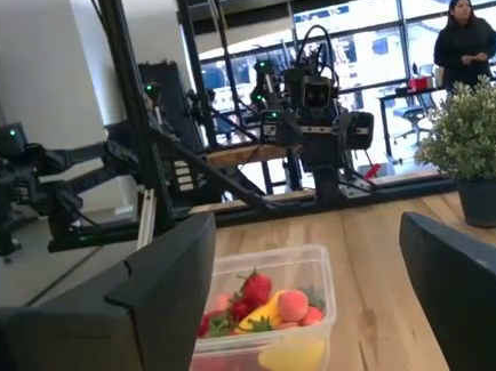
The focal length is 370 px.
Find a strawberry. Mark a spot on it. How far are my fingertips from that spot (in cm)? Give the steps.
Where the fingertips would meet: at (318, 229), depth ≈ 10.9 cm
Strawberry: at (257, 283), depth ≈ 41.8 cm
Ahead = object depth - fingertip depth = 41.8 - 10.9 = 30.9 cm
Right of the fingertips ≈ -3.9 cm
Down from the fingertips ≈ 11.4 cm
Distance = √(ahead² + right² + down²) = √(30.9² + (-3.9)² + 11.4²) = 33.2 cm
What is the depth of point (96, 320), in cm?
4.8
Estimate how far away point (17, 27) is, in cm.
363.7
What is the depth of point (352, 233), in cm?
63.3
